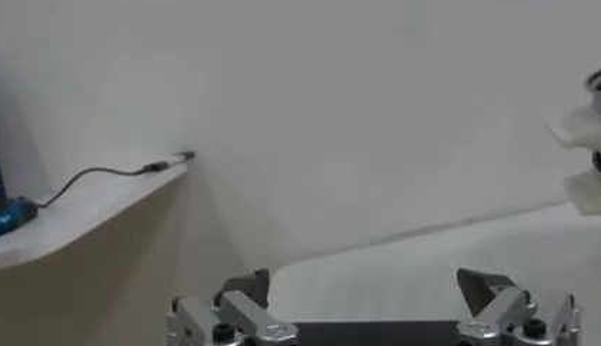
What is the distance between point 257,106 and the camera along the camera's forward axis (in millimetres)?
754

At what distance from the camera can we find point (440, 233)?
72.4 cm

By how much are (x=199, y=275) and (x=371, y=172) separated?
361 mm

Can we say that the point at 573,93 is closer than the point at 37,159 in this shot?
Yes

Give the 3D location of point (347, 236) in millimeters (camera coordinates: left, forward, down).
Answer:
(-79, 778, 105)

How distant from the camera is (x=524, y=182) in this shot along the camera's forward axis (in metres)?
0.70

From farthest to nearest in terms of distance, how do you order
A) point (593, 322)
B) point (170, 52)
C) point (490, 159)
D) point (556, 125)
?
point (170, 52) > point (490, 159) > point (593, 322) > point (556, 125)

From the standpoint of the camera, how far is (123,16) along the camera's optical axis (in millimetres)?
763

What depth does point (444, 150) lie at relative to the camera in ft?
2.33

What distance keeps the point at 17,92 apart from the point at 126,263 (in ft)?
1.14

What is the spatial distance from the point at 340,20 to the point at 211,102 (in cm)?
24.2

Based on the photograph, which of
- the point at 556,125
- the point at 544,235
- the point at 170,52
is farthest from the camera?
the point at 170,52

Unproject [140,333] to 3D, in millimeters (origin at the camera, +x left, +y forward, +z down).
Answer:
(297, 904, 299)

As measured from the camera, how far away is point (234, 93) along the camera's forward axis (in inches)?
29.78

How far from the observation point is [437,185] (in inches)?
28.61

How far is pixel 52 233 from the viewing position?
51.7 cm

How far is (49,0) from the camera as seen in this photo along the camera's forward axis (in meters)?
0.78

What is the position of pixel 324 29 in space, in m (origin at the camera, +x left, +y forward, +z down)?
(-0.038, 0.703, -0.216)

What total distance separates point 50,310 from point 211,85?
0.55 metres

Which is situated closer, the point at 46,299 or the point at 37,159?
the point at 37,159

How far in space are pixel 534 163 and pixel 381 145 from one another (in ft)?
0.77

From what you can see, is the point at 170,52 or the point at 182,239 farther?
the point at 182,239

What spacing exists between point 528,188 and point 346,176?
28.5 centimetres
